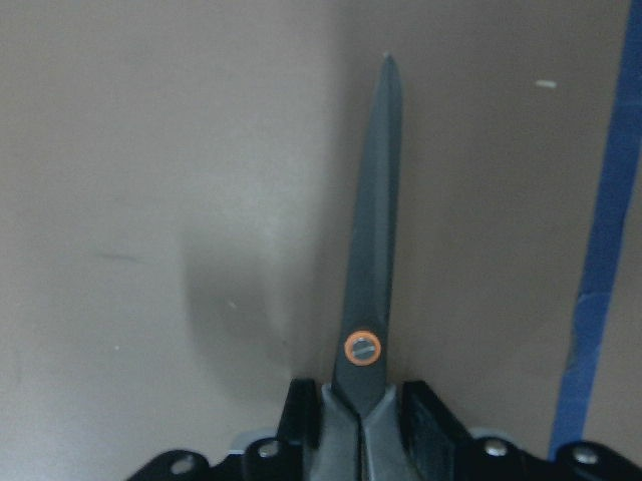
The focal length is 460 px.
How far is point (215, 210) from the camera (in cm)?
13.6
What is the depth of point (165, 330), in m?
0.147
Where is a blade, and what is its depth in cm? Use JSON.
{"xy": [359, 385], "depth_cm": 14.0}
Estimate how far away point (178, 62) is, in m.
0.126
